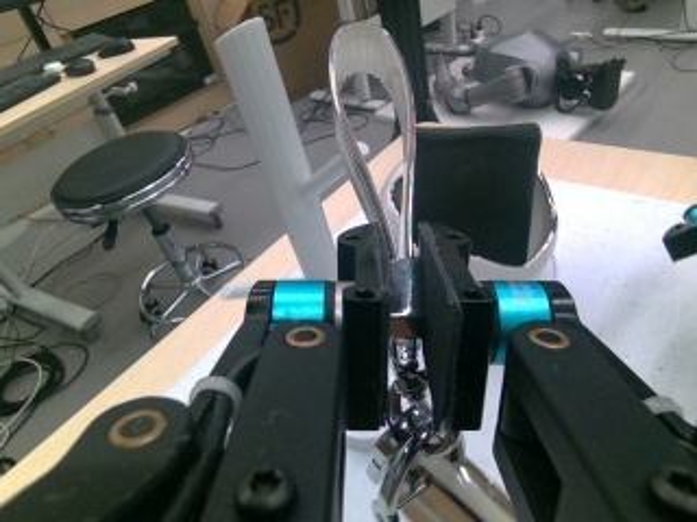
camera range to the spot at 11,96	48.4 in
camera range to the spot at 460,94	82.0 in
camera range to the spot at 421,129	12.5 in
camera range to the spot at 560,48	73.2 in
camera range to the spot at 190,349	16.8 in
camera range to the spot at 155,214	46.5 in
